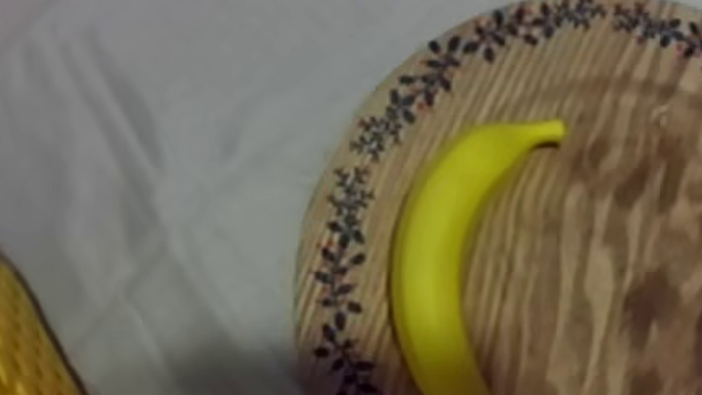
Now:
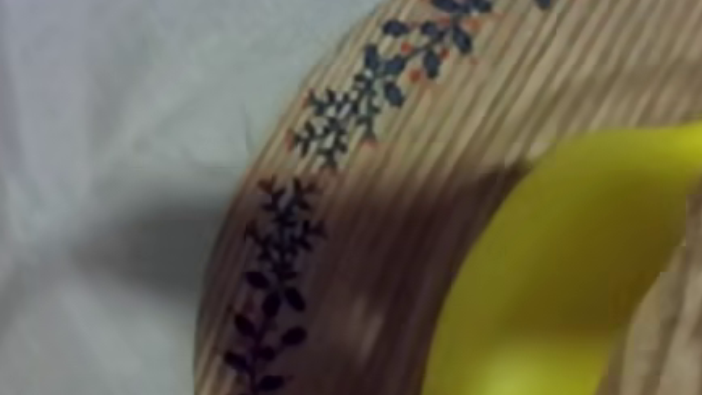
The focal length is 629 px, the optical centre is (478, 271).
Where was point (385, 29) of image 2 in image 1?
[401, 81]
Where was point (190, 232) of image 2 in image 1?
[288, 210]
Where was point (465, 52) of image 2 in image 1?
[447, 90]
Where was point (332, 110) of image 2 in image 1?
[374, 128]
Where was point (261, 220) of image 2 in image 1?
[336, 192]
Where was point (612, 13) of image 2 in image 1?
[530, 59]
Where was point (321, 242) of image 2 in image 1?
[372, 202]
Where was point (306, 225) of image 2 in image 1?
[362, 193]
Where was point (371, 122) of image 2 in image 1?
[397, 133]
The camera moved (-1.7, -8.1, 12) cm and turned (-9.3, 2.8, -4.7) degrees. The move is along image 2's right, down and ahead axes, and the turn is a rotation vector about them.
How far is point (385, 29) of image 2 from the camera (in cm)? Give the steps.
Match in image 1: (401, 81)
Lens distortion: too large to triangulate
Depth by eye ≈ 17.4 cm
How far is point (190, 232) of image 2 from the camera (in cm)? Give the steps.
Match in image 1: (288, 210)
Lens distortion: too large to triangulate
Depth by eye ≈ 19.4 cm
